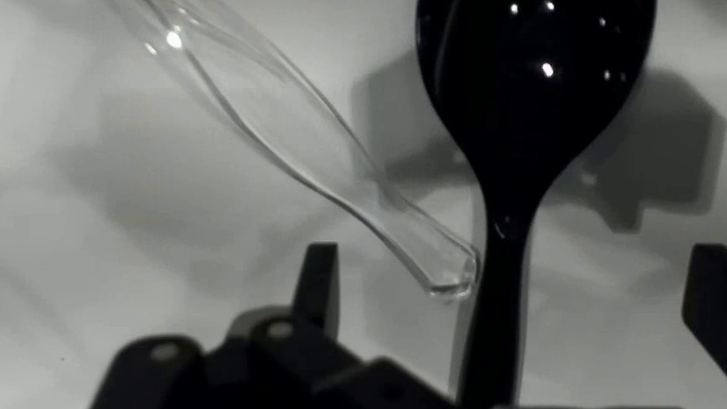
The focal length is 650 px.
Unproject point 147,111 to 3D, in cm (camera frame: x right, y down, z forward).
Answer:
(-6.8, -2.9, 20.5)

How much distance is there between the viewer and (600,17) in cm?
15.2

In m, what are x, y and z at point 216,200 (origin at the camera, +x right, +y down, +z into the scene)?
(-0.048, -0.001, 0.212)

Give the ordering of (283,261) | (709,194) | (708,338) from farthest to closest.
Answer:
(283,261), (709,194), (708,338)

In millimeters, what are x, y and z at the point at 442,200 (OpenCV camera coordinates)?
(25, -1, 200)

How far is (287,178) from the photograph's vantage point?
0.206m

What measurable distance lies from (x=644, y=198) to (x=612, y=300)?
0.116 feet

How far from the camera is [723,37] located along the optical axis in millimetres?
169

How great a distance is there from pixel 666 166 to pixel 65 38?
184 millimetres

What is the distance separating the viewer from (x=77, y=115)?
209mm

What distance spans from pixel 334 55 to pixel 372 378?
0.383 ft

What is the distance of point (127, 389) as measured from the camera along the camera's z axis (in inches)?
3.97

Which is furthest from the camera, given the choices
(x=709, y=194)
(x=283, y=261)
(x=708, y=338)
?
(x=283, y=261)

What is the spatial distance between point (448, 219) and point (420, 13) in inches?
2.58

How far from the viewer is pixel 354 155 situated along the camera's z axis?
0.199 meters

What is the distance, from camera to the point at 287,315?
0.122 m

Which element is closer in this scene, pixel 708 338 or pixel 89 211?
pixel 708 338

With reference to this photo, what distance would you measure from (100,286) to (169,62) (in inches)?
3.40

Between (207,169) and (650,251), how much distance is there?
14.1 cm

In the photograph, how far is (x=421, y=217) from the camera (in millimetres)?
203

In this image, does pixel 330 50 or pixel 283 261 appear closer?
pixel 330 50

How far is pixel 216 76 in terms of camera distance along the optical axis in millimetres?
197

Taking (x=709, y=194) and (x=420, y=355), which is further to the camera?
(x=420, y=355)
